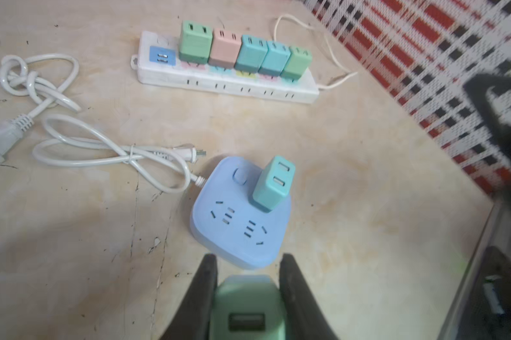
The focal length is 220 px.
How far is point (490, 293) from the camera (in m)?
0.301
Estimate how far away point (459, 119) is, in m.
0.533
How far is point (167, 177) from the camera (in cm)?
25.1
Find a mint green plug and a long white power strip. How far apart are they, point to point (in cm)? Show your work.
Mint green plug: pixel (195, 38), depth ≈ 29.2 cm
Long white power strip: pixel (161, 69), depth ≈ 29.6 cm
Offset across the image ≈ 6.1 cm
Depth offset = 29.6 - 29.2 = 0.4 cm
Total distance = √(offset across the image² + depth offset²) = √(6.1² + 0.4²) = 6.1 cm
